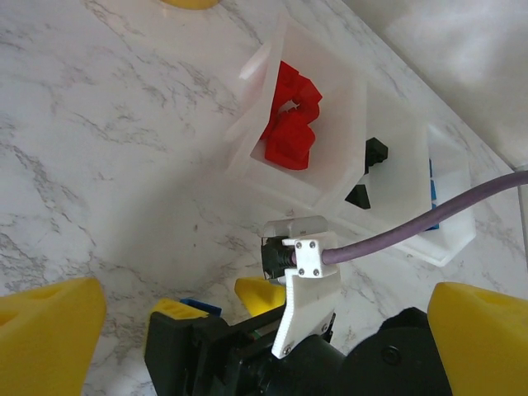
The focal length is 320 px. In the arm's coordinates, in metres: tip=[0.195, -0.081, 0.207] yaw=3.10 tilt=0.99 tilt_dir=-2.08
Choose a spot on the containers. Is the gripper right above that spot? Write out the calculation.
Containers: at (337, 115)
Spot straight below the gripper: (120, 299)
Gap right in the picture ≈ 0.196 m
Gap up in the picture ≈ 0.208 m
Picture right, in the arm's axes = (cos(yaw), sin(yaw)) = (cos(3.10), sin(3.10)) = (-0.999, 0.042)
Picture up, in the arm's axes = (-sin(yaw), cos(yaw)) = (-0.042, -0.999)
Move = gap right × picture right + gap up × picture up = 0.196 × (-0.999, 0.042) + 0.208 × (-0.042, -0.999) = (-0.205, -0.200) m
Target = tip + move = (0.195, -0.081) + (-0.205, -0.200) = (-0.010, -0.281) m
Length of the move = √((-0.205)² + (-0.200)²) = 0.286 m
Lined up (within 0.02 m)? 0.286 ≥ 0.02, so no
